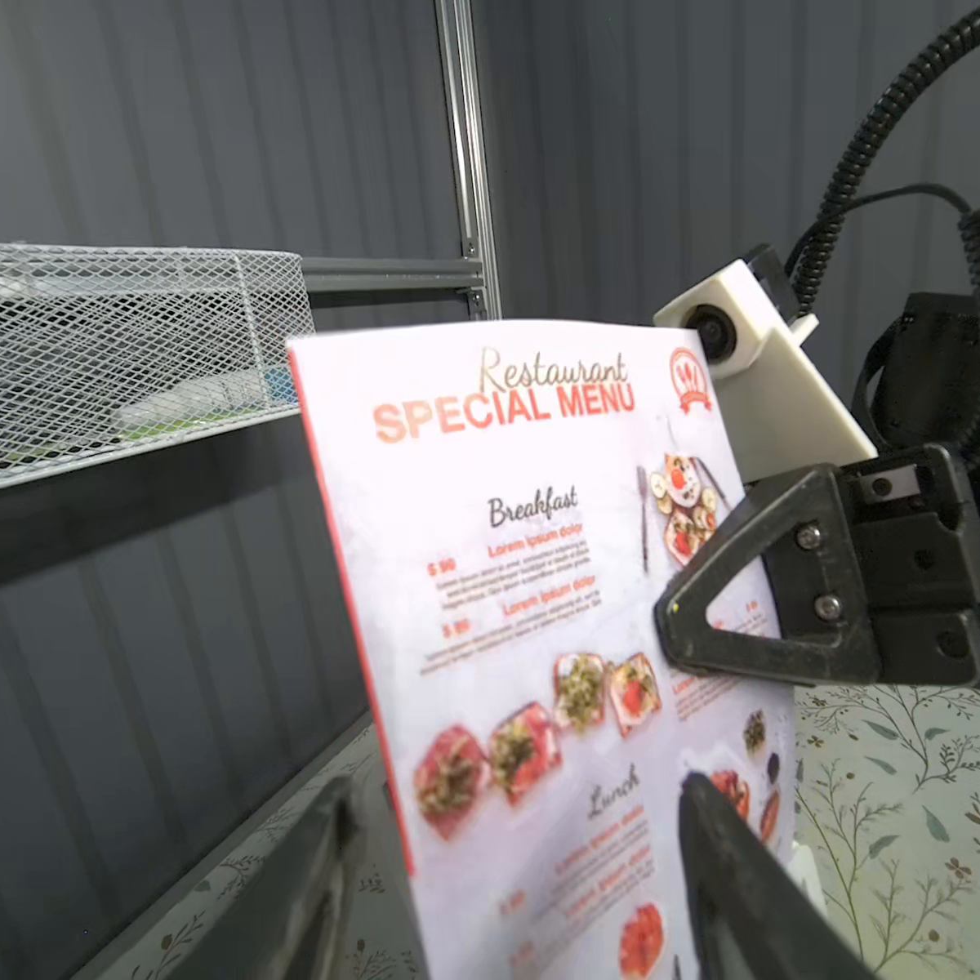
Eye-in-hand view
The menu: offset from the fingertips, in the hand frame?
0.1 inches right, then 1.4 inches up, then 2.3 inches forward
